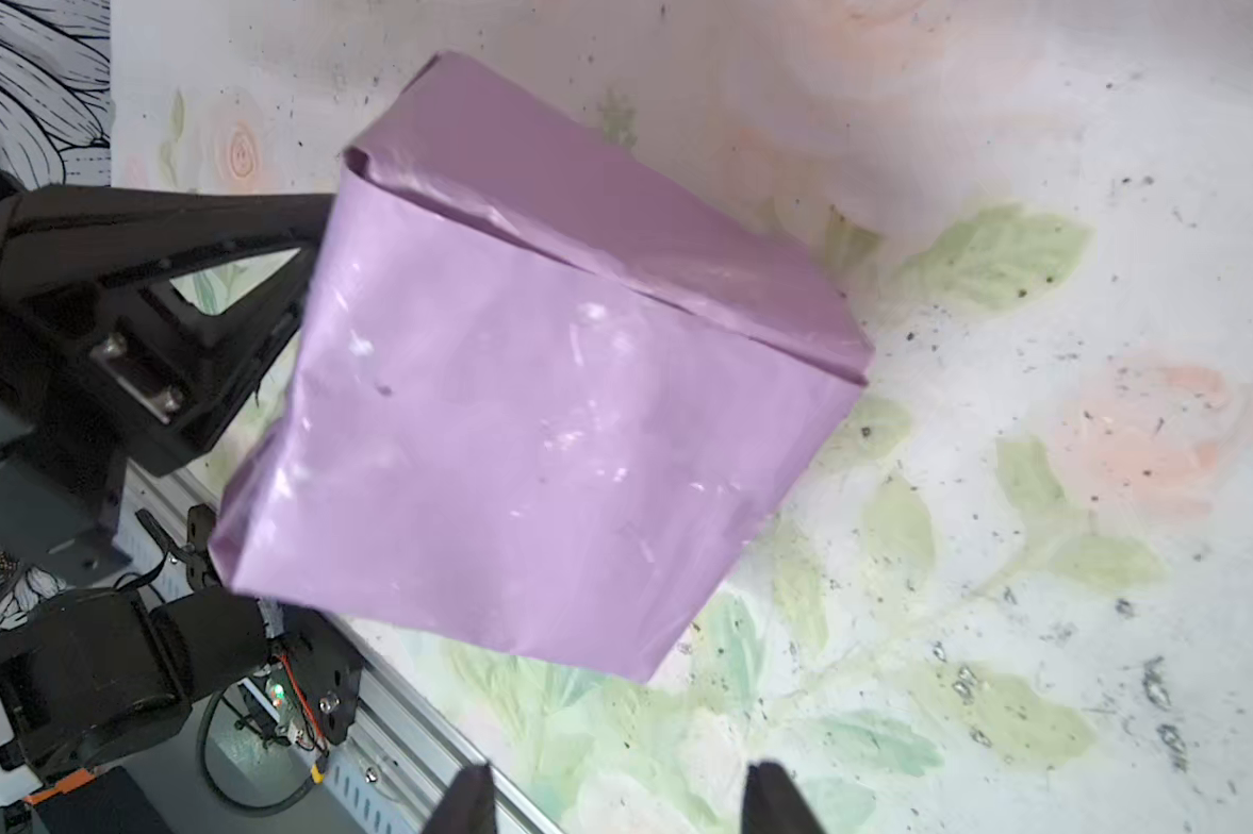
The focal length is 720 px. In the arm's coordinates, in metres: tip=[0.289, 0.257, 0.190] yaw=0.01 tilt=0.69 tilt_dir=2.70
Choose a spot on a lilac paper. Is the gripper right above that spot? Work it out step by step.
Lilac paper: pixel (533, 429)
Spot straight below the gripper: (930, 473)
Gap right in the picture ≈ -0.056 m
Gap up in the picture ≈ 0.031 m
Picture right, in the arm's axes = (cos(yaw), sin(yaw)) = (cos(0.01), sin(0.01)) = (1.000, 0.010)
Picture up, in the arm's axes = (-sin(yaw), cos(yaw)) = (-0.010, 1.000)
Move = gap right * picture right + gap up * picture up = -0.056 * (1.000, 0.010) + 0.031 * (-0.010, 1.000) = (-0.056, 0.030) m
Target = tip + move = (0.289, 0.257) + (-0.056, 0.030) = (0.233, 0.287) m
Length of the move = sqrt((-0.056)^2 + 0.030^2) = 0.064 m
Lined up (within 0.02 m)? 0.064 >= 0.02, so no
